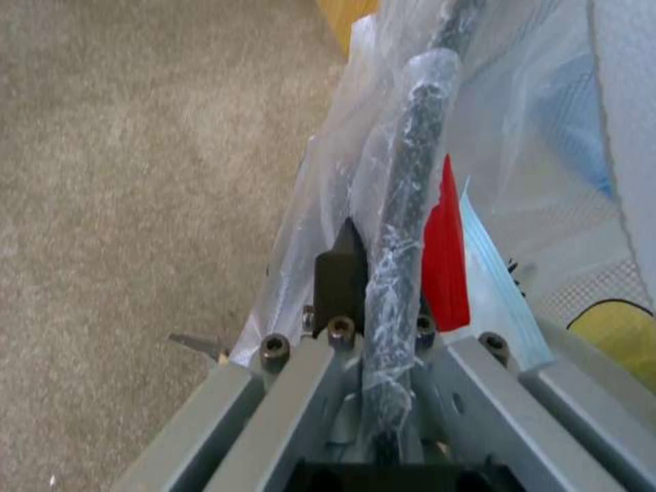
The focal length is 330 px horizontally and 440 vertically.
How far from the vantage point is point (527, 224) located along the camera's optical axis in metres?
0.224

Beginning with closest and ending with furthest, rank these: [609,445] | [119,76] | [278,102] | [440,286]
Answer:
[609,445] < [440,286] < [119,76] < [278,102]

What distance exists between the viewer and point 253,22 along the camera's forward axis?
57.1 cm

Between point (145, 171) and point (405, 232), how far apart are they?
0.419 metres

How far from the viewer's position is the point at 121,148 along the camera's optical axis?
0.418 m

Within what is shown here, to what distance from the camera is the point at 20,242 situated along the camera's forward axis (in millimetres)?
348

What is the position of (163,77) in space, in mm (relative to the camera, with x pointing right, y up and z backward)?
(-233, 184, -473)

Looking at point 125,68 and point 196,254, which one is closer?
point 196,254

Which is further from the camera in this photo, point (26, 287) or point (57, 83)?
point (57, 83)

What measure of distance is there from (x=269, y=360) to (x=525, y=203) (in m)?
0.199

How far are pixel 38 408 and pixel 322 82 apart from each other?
0.507m

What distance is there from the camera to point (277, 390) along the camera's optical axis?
0.259 feet

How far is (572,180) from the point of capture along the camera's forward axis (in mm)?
204

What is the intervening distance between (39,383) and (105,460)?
0.085m

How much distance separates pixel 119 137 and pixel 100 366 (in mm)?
217

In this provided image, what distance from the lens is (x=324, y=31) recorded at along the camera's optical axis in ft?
2.064

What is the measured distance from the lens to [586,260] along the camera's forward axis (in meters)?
0.212

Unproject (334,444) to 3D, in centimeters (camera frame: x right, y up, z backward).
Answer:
(0.2, -4.2, -9.4)

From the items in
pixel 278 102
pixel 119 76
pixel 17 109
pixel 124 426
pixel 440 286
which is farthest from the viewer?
pixel 278 102

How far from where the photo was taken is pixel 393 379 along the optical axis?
3.61 inches

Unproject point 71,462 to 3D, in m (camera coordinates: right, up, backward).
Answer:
(-0.239, -0.150, -0.308)

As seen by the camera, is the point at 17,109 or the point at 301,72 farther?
the point at 301,72
